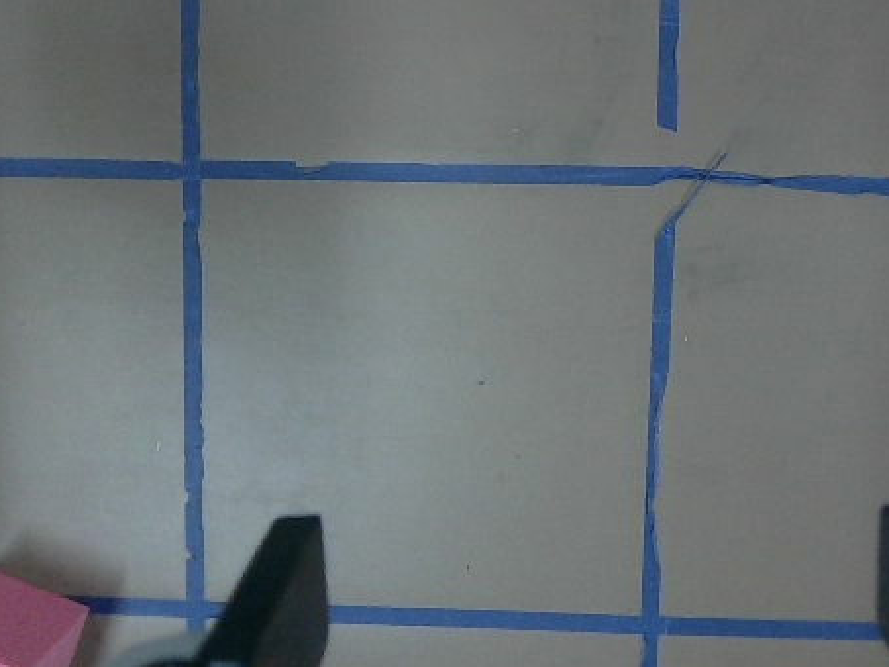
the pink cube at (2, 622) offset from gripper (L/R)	left by 27.8 centimeters
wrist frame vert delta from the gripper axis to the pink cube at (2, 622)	down by 18.2 centimeters
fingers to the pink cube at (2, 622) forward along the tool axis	27.3 centimeters
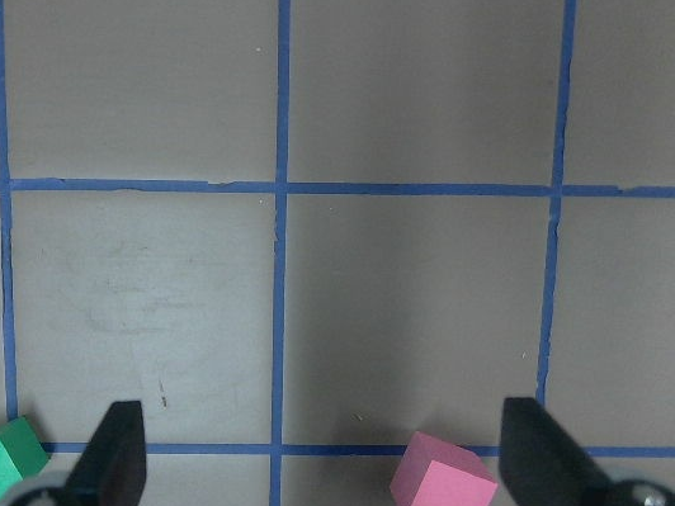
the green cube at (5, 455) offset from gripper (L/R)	left by 24.1 centimeters
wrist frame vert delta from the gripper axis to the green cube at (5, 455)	down by 17.9 centimeters
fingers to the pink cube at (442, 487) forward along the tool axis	28.7 centimeters
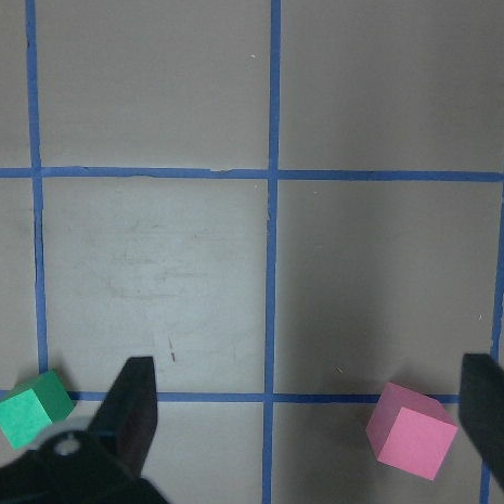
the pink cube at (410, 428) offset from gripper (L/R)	right by 11.4 centimeters
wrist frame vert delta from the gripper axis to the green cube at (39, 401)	down by 17.7 centimeters
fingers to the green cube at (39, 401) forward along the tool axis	28.8 centimeters
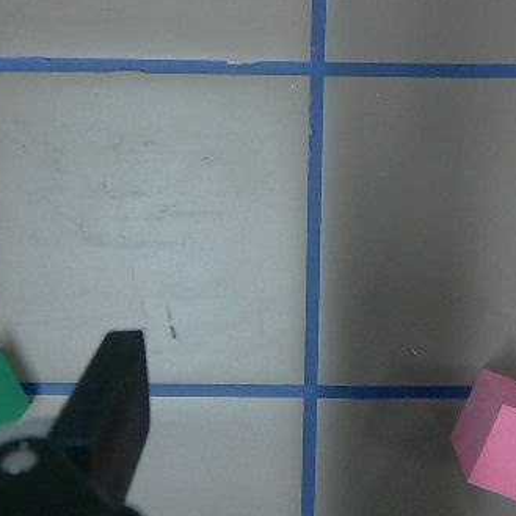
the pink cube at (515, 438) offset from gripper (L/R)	right by 11.4 centimeters
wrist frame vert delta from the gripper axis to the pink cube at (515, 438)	down by 20.3 centimeters
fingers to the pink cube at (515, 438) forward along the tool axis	28.8 centimeters
